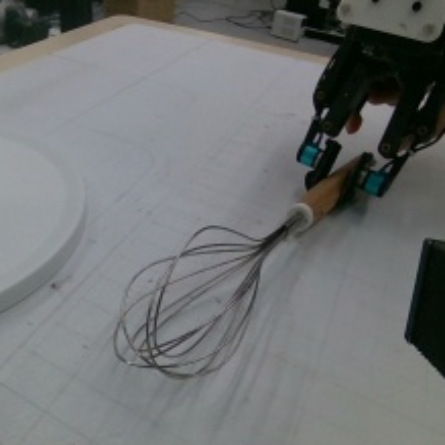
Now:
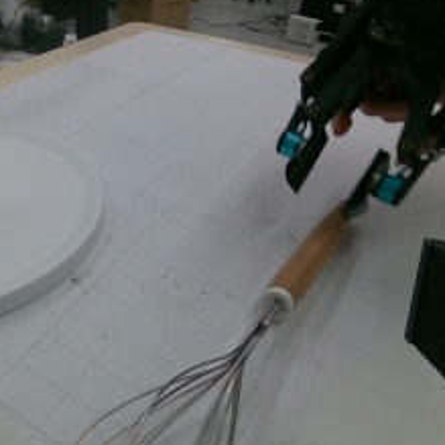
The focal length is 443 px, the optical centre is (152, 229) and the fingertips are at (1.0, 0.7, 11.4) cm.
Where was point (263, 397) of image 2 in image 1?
[254, 410]
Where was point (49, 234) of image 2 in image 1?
[27, 236]
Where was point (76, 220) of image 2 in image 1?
[55, 221]
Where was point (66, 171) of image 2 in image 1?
[45, 169]
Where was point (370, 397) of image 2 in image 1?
[368, 408]
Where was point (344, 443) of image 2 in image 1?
out of view
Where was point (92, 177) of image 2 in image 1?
[73, 175]
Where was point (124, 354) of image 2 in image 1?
[107, 366]
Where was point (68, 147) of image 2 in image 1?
[48, 143]
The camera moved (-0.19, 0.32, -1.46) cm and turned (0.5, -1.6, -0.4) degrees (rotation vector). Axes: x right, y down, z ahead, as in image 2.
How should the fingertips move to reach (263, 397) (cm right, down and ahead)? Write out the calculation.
Match in image 1: (254, 410)
Lens distortion: small
With the camera's turn undone = (254, 410) rotated by (-0.5, 1.6, 0.4) degrees = (266, 417)
Disparity in y = 417 - 397 = 20 px
Pixels from centre = 417 - 229 = 188 px
Depth = (focal length * move down - pixels from centre * move ahead) / disparity = (443 * 0.32 - 188 * (-1.46)) / 20 = (141.76 - (-274.48)) / 20 = 416.24 / 20 = 20.8 cm
Right of the camera = (x - centre x) * depth / focal length = (263 - 152) * 20.8 / 443 = 5.2 cm
Down from the camera = (y - centre y) * depth / focal length = (397 - 229) * 20.8 / 443 = 7.9 cm
Offset = (right, down, depth) - fingertips = (5.2, 7.9, 20.8) - (1.0, 0.7, 11.4) = (4.2, 7.2, 9.4) cm
Would the fingertips close on that exact spot? no
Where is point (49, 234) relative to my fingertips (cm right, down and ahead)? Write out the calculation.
Match in image 1: (27, 236)
Lens distortion: small
With the camera's turn undone = (27, 236) rotated by (-0.5, 1.6, 0.4) degrees = (40, 239)
Disparity in x = 40 - 49 = -9 px, too small to triangulate
Depth by eye ~ 27.0 cm
Right of the camera = (x - centre x) * depth / focal length = (49 - 152) * 27.0 / 443 = -6.3 cm
Down from the camera = (y - centre y) * depth / focal length = (234 - 229) * 27.0 / 443 = 0.3 cm
Offset = (right, down, depth) - fingertips = (-6.3, 0.3, 27.0) - (1.0, 0.7, 11.4) = (-7.3, -0.4, 15.6) cm
Would the fingertips close on that exact spot? no
